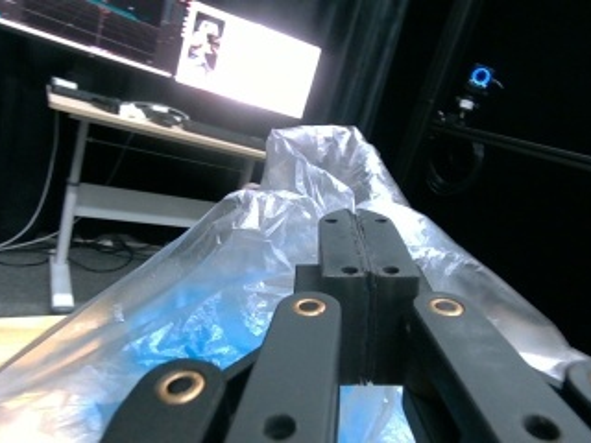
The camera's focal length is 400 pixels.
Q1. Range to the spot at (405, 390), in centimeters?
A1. It's about 7.9 cm away.

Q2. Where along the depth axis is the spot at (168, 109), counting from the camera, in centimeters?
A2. Maybe 177.2 cm.

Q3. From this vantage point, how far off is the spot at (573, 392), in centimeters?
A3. Estimated at 5.3 cm.

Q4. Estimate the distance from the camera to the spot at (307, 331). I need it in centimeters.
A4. It's 6.5 cm away.

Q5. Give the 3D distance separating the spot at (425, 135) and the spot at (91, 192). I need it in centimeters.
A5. I get 136.5 cm.

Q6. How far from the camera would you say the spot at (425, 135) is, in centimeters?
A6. Approximately 153.7 cm.

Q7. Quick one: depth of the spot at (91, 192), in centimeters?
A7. The camera is 167.3 cm from the spot at (91, 192).

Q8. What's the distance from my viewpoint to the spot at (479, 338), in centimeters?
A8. Estimated at 6.2 cm.

